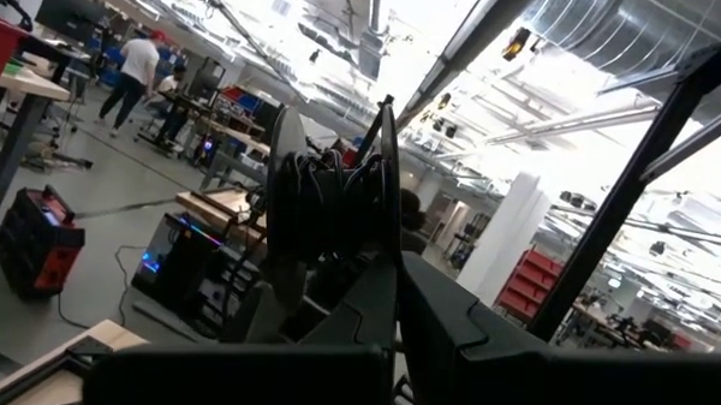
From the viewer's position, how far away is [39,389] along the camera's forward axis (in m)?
0.645

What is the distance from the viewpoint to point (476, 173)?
5.454 meters

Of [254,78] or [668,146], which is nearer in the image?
[668,146]

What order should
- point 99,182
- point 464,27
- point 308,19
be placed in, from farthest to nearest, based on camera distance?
point 308,19 → point 99,182 → point 464,27

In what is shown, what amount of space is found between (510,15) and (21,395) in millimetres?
2178

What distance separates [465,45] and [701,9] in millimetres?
1260

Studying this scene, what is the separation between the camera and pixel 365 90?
550.8cm

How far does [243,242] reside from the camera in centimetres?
217.0

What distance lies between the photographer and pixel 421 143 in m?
5.568

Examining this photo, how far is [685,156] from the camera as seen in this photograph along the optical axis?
1.983 feet

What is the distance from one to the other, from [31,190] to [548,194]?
4992 millimetres

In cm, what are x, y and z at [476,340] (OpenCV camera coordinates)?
(1.8, 2.1, 6.0)

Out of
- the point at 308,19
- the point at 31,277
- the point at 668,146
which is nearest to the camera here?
the point at 668,146

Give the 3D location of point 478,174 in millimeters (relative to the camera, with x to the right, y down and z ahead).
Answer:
(1647, -384, 5442)

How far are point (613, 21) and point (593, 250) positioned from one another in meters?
2.198

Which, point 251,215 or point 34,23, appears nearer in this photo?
point 251,215

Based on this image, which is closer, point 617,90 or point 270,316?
point 270,316

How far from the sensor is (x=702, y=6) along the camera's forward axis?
2.155m

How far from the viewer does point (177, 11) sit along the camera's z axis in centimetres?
538.8

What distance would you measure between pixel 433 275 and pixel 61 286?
2.477m

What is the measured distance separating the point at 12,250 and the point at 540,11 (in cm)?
320.2

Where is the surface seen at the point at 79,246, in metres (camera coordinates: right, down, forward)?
(-1.433, 0.227, 1.949)

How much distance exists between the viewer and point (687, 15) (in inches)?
85.72
